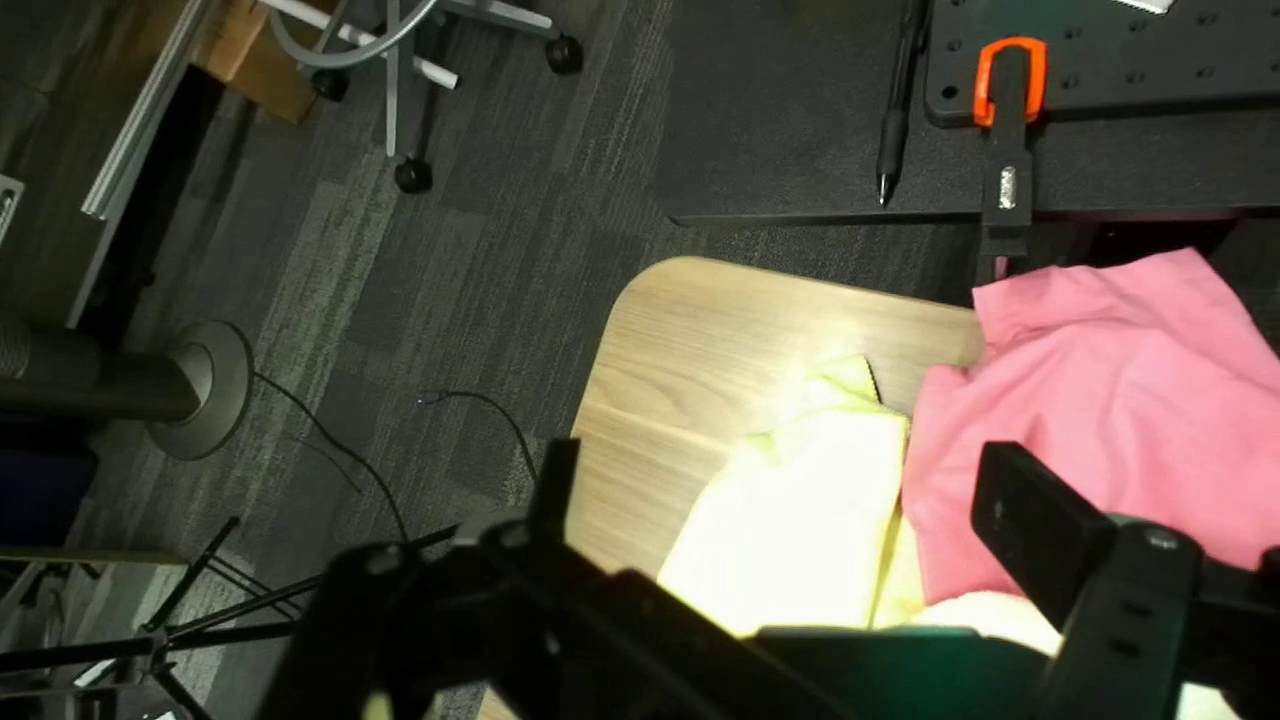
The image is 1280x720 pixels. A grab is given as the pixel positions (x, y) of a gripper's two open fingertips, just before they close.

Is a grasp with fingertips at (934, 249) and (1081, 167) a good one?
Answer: Yes

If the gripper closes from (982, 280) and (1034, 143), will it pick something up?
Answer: No

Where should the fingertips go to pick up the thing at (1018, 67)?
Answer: [[962, 154], [1059, 146]]

